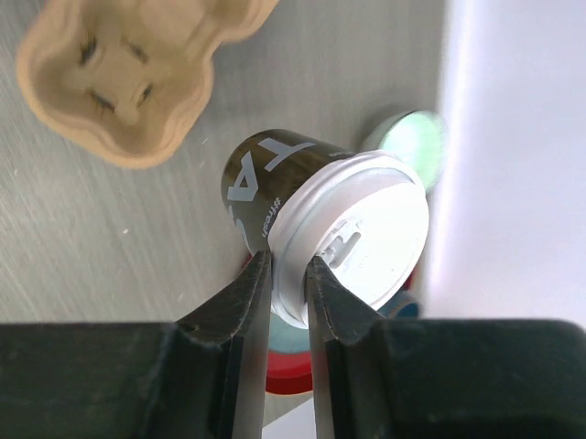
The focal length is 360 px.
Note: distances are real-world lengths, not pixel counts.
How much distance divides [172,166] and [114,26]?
0.391 ft

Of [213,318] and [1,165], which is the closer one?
[213,318]

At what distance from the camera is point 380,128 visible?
0.380m

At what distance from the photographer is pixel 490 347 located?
0.033m

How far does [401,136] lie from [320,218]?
315mm

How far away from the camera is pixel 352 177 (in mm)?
142

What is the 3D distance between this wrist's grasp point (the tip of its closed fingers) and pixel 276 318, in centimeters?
30.9

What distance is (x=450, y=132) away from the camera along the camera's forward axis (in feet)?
1.698

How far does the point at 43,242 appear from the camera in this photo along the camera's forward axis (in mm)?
291

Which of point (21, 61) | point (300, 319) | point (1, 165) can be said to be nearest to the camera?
point (300, 319)

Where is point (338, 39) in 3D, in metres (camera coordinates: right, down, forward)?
(0.045, -0.184, 0.364)

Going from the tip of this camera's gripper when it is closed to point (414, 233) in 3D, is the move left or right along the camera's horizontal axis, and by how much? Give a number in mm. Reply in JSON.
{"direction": "right", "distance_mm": 59}

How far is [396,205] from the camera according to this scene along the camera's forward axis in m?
0.155

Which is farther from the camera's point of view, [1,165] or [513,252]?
[513,252]

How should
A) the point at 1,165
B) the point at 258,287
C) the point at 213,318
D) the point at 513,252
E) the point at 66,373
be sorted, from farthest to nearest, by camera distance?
the point at 513,252 > the point at 1,165 > the point at 258,287 > the point at 213,318 > the point at 66,373

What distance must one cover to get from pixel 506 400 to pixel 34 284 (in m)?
0.360

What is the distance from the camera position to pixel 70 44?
216 mm

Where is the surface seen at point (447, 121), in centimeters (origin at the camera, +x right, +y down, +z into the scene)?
(21.9, -14.0, 51.0)

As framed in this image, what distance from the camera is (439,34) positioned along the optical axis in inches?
17.10

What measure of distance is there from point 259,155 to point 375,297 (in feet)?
0.301

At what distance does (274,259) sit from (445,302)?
0.580m

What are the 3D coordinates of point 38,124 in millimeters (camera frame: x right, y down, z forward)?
(-188, -69, 261)

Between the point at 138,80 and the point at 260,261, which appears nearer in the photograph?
the point at 260,261

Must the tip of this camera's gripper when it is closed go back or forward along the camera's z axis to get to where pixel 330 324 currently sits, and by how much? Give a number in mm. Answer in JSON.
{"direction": "back", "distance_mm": 74}

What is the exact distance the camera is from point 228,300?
0.092 meters

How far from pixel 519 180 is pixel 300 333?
34.4 centimetres

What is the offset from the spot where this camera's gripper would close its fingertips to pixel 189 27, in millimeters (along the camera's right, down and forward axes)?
(-68, -146, 89)
